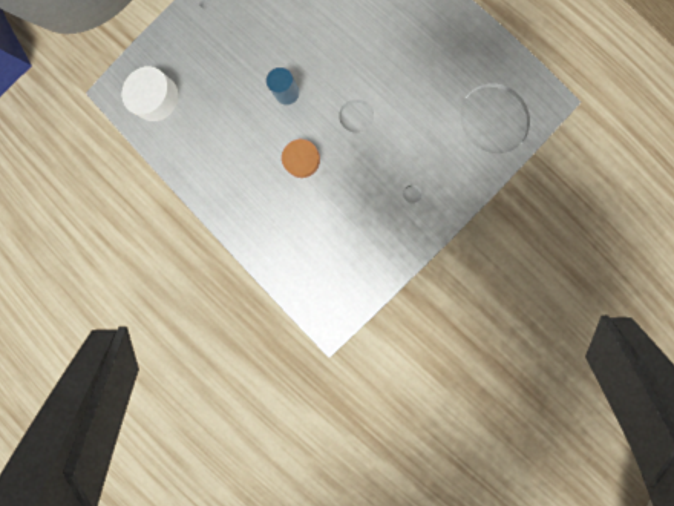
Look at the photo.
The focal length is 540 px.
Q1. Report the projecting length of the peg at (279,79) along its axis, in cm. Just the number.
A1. 2

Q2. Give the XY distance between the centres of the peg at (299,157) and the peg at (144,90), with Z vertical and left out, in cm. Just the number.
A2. 9

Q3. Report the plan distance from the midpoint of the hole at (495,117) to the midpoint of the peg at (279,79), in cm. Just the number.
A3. 10

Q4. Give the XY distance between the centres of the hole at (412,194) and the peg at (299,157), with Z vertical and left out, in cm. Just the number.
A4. 6

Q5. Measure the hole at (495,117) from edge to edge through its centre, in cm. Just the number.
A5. 4

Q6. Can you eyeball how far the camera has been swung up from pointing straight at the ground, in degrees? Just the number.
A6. 5

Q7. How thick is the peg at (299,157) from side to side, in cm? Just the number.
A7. 2

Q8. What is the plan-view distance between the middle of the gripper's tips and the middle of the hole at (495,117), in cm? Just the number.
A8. 10

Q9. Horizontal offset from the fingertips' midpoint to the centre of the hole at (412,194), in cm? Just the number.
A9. 5

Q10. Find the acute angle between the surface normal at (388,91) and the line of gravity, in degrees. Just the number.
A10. 0

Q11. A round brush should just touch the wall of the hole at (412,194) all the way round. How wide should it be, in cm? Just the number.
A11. 1

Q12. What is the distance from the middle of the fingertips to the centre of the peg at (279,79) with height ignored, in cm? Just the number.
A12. 10

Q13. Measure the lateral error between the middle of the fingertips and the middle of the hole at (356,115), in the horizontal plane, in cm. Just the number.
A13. 8

